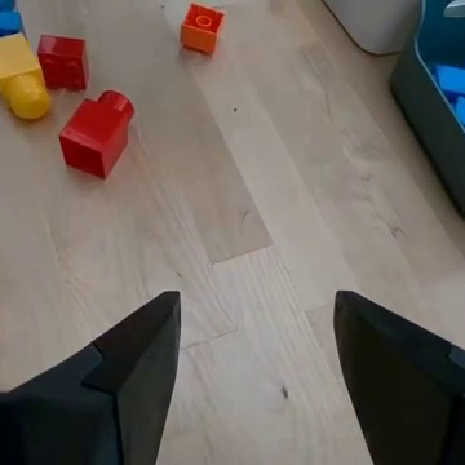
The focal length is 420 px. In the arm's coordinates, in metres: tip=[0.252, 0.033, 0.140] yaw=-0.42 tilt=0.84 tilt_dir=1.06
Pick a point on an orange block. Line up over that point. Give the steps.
Orange block: pixel (206, 18)
Spot straight below the gripper: (209, 385)
Offset right in the picture ≈ -0.009 m
Offset up in the picture ≈ 0.296 m
Picture right, in the arm's axes = (cos(yaw), sin(yaw)) = (cos(-0.42), sin(-0.42)) = (0.913, -0.408)
Picture up, in the arm's axes = (-sin(yaw), cos(yaw)) = (0.408, 0.913)
Move = offset right * picture right + offset up * picture up = -0.009 * (0.913, -0.408) + 0.296 * (0.408, 0.913) = (0.113, 0.274) m
Target = tip + move = (0.252, 0.033) + (0.113, 0.274) = (0.365, 0.307) m
Distance to move = sqrt(0.113^2 + 0.274^2) = 0.296 m
Lined up before moving (within 0.02 m)? 0.296 >= 0.02, so no
